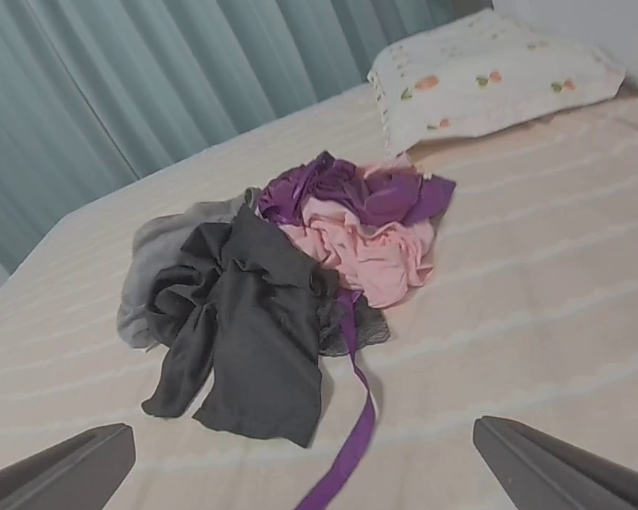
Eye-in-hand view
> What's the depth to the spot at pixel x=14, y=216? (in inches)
79.7
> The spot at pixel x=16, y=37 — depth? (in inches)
51.4
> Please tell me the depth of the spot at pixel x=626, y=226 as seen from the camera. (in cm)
34.3
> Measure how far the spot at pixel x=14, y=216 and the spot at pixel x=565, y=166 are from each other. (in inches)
111.7
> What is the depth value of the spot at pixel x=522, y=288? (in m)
0.351
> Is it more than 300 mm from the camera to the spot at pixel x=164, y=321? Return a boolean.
True
